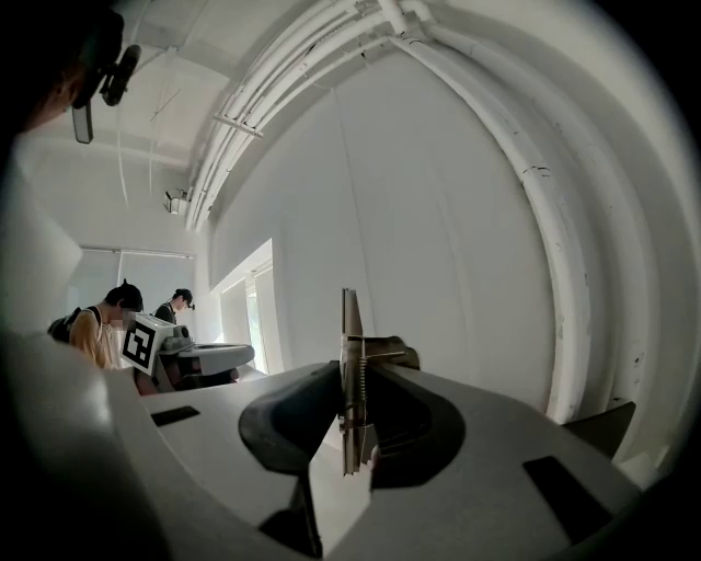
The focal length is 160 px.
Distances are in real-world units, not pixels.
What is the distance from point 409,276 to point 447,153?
1.541 feet

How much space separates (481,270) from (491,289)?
0.204 ft

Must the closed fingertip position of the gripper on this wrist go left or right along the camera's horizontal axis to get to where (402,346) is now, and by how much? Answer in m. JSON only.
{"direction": "right", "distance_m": 0.040}

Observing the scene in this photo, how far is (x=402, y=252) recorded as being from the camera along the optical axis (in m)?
0.534

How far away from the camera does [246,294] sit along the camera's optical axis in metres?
1.428

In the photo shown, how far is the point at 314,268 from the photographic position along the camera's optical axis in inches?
29.59

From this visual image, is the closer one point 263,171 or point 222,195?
point 263,171

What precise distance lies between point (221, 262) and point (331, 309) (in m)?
1.776

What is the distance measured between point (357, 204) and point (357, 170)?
18.0cm

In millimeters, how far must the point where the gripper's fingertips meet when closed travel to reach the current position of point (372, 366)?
23

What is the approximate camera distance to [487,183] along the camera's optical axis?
387mm

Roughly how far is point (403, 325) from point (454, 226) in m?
0.353

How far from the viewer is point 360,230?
0.629m

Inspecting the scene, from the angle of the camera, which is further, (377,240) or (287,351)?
(287,351)

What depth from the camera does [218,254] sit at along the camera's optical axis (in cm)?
178.6

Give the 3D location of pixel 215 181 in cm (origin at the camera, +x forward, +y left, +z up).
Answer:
(147.3, 165.6, 119.9)

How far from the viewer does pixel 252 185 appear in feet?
4.450

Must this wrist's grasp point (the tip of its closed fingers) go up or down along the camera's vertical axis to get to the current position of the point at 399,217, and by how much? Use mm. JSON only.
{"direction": "up", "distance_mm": 275}

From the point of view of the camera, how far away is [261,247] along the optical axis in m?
1.084

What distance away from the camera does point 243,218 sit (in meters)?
1.357

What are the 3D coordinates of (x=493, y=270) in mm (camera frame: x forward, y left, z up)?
(382, -396, 30)

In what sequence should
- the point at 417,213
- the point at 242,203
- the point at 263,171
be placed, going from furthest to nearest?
the point at 242,203, the point at 263,171, the point at 417,213

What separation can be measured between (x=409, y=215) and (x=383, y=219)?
0.308ft

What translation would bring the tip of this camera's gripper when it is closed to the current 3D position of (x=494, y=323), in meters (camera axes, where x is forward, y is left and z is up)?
(0.263, -0.403, -0.067)

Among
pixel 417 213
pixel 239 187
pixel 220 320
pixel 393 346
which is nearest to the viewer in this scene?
pixel 393 346

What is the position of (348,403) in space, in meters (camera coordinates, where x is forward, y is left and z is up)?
(0.090, 0.002, -0.078)
